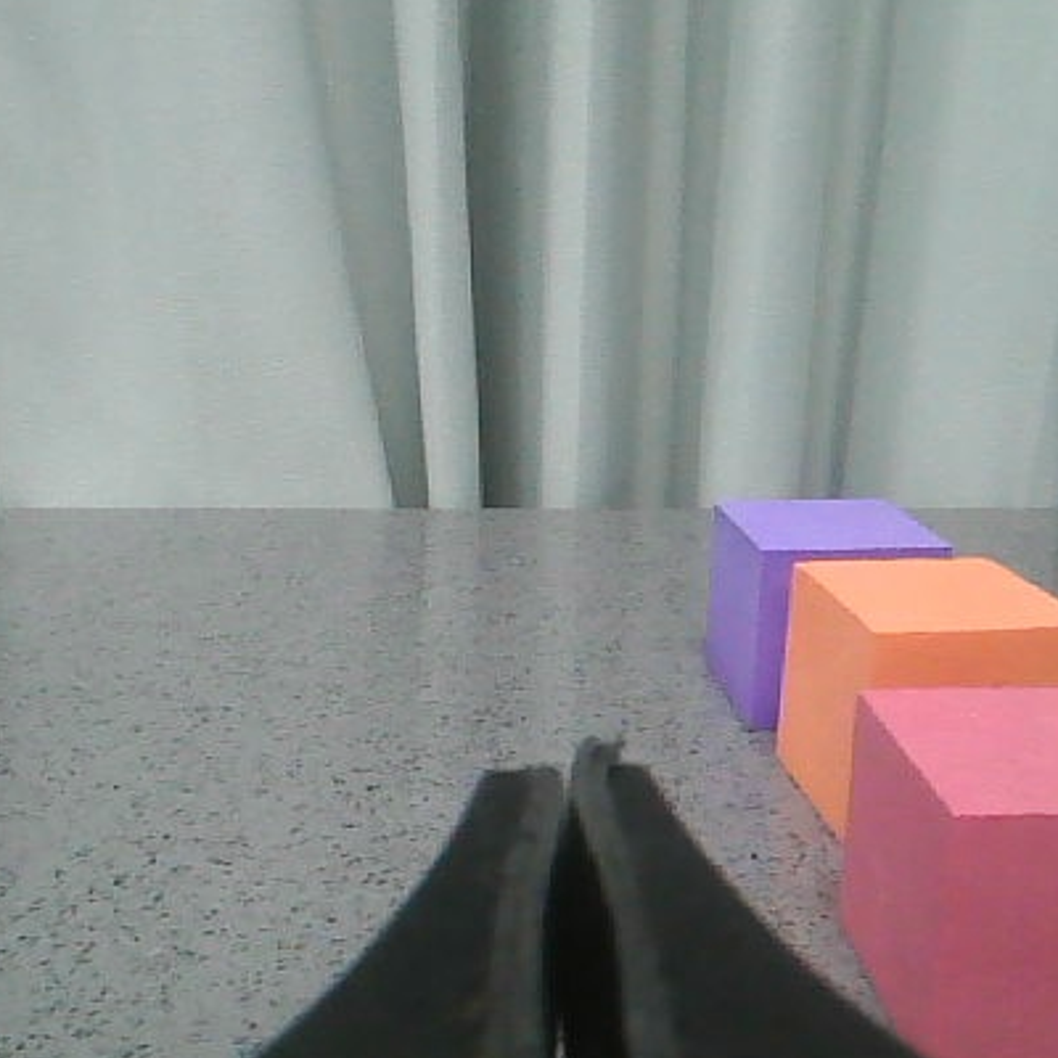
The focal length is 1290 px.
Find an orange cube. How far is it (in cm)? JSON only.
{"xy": [871, 622], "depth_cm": 32.4}
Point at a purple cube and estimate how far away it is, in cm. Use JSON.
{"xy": [760, 538], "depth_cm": 40.4}
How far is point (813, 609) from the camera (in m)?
0.358
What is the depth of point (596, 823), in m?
0.106
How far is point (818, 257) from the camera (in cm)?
64.7
